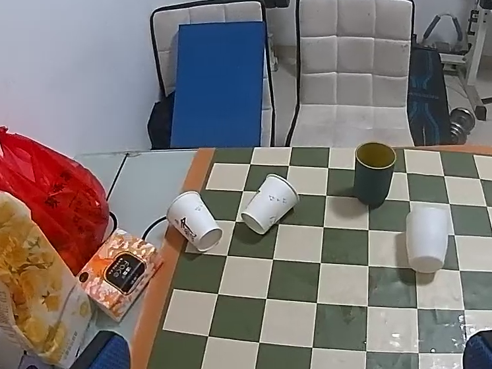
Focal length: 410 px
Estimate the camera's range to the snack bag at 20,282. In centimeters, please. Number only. 44.3
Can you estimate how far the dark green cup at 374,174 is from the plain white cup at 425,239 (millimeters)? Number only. 142
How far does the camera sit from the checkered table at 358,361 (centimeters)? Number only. 56.1
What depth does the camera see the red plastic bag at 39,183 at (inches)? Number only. 23.5
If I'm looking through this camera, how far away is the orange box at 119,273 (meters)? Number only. 0.608
